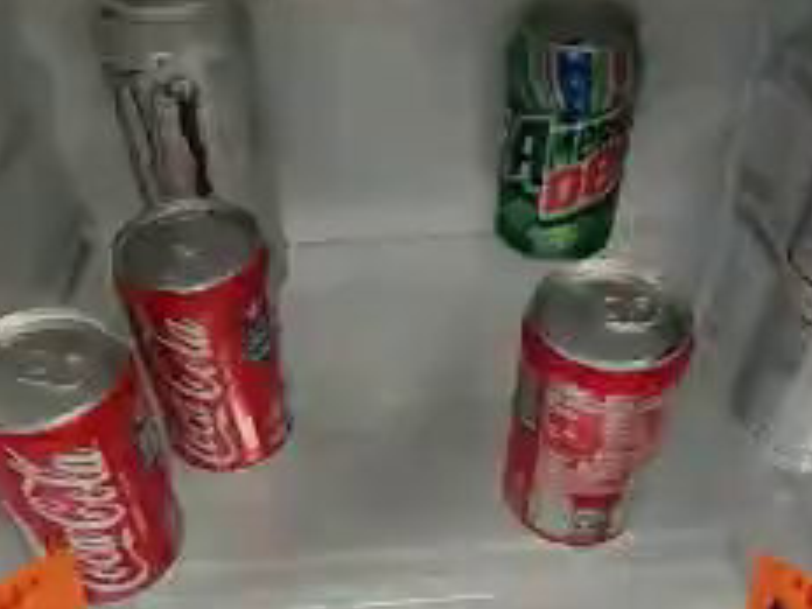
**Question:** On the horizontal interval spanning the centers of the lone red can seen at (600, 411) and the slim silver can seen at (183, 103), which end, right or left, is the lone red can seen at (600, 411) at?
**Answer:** right

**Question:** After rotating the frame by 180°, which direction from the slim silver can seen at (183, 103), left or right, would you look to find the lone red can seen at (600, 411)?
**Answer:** left

